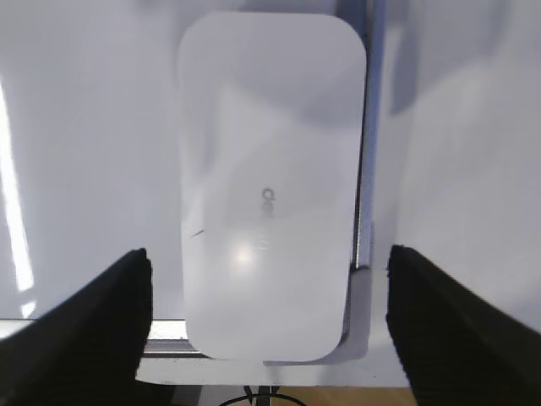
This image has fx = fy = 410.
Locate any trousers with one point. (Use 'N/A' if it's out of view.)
N/A

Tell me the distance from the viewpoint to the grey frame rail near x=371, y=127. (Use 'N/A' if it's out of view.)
Close to 0.169 m.

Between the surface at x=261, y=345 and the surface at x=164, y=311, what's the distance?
approx 0.054 m

